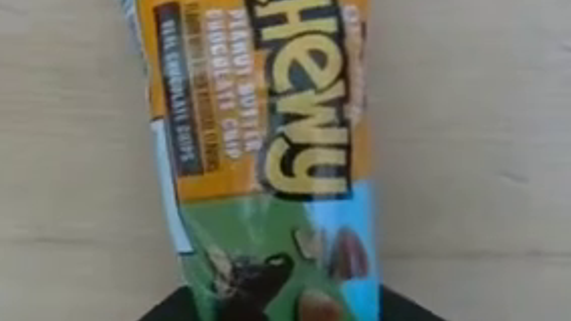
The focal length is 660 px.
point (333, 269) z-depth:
0.082 m.
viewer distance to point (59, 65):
0.106 m.
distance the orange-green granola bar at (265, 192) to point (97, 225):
0.041 m.
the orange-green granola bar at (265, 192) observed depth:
0.082 m.
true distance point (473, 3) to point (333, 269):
0.050 m.
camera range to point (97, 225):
0.109 m.
